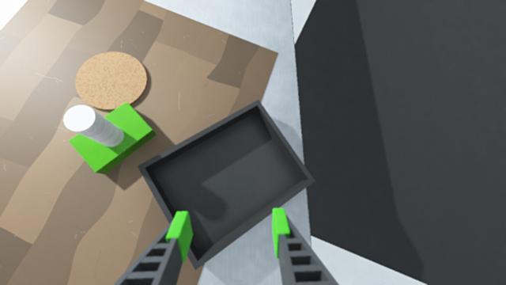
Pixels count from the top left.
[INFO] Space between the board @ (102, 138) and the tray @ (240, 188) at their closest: 28 mm
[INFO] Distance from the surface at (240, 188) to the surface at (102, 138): 164 mm
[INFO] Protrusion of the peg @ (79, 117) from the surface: 60 mm
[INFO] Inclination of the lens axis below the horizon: 73 degrees
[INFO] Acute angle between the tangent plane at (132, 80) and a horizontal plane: 0 degrees
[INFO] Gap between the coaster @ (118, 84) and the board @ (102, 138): 4 mm
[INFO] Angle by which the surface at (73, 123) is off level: 0 degrees
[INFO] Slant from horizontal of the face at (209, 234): 0 degrees
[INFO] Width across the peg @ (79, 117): 25 mm
